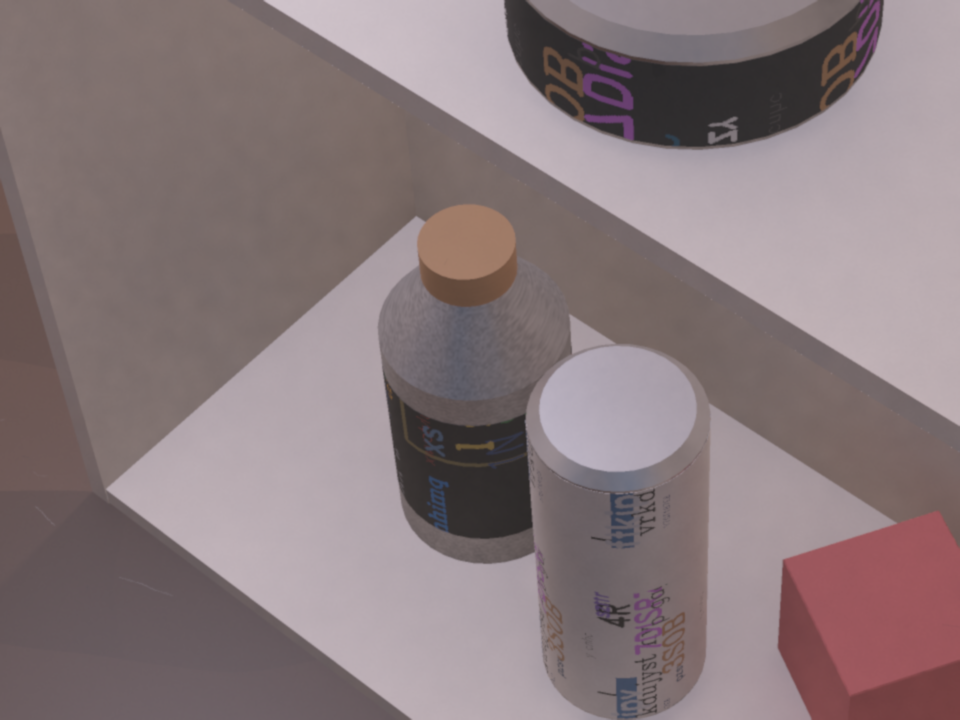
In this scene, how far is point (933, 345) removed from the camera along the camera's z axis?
0.550 meters

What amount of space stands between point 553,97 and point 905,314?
93 mm

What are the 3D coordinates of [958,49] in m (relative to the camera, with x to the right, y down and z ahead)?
(0.107, -0.070, 0.601)

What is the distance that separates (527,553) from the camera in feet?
2.944

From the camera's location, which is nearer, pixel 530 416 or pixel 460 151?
pixel 530 416

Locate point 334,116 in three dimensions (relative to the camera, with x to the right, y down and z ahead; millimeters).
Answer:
(-50, -83, 916)

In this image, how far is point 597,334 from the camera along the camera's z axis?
0.955 meters

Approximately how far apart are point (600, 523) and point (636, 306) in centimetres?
17.2

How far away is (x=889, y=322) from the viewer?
1.818ft

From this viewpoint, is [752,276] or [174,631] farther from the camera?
[174,631]

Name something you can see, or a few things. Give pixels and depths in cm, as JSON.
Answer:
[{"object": "can", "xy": [621, 527], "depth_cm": 76.7}]

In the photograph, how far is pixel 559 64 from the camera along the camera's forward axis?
57.8 centimetres

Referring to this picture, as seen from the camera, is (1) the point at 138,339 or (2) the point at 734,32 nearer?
(2) the point at 734,32

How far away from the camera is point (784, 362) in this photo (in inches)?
34.72

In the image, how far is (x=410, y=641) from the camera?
0.880m

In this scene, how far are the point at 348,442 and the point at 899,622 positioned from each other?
0.216 metres

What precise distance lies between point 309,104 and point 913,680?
278 mm

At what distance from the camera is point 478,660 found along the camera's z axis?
874 mm
